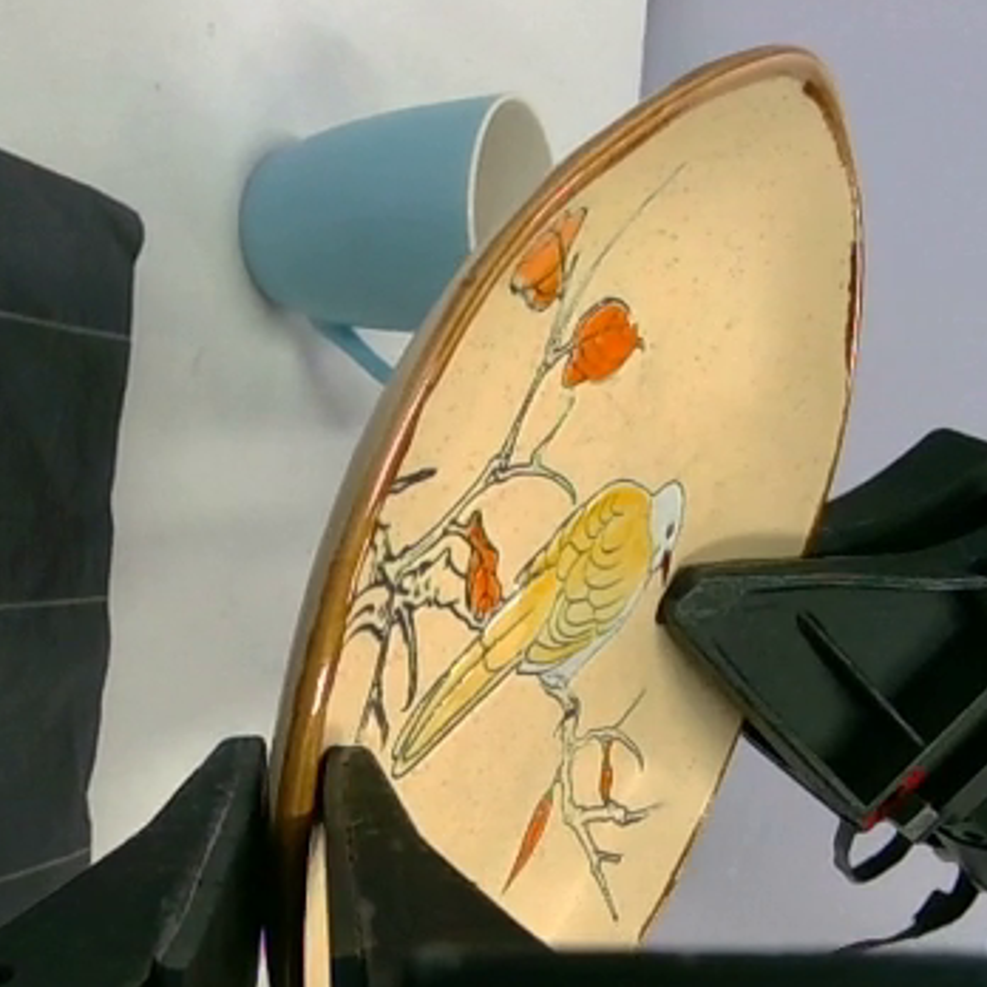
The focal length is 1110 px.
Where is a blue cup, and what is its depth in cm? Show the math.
Position in the image: (367, 208)
Endpoints: (291, 313), (451, 100)
Size in the image = sqrt((451 - 291)^2 + (313 - 100)^2) = 266 px
Actual size ≈ 9.9 cm
Distance from the camera = focal length * actual size / size in the image = 1110 * 9.9 / 266 = 41.3 cm
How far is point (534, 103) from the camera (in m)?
0.634
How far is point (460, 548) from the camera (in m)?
0.166
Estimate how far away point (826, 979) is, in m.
0.033
